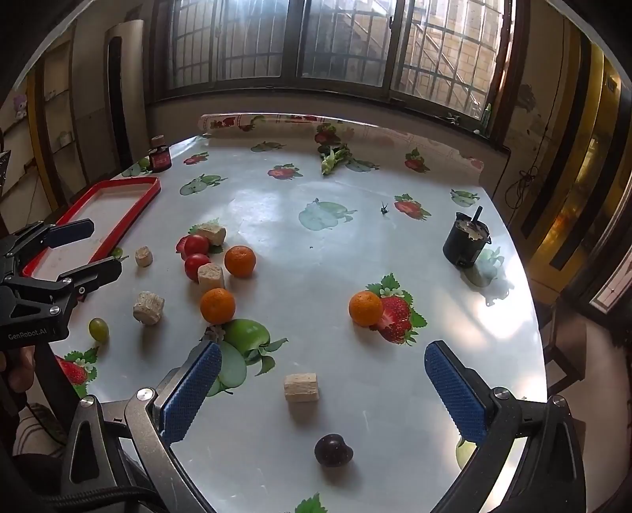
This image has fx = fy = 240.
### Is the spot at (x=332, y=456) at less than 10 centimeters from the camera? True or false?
False.

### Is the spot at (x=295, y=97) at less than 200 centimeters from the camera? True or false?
True.

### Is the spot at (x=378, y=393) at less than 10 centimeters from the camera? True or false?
False.

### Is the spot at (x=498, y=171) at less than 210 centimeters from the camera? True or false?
True.

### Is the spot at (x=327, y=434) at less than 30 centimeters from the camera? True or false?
True.

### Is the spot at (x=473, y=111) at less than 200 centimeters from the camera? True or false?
True.

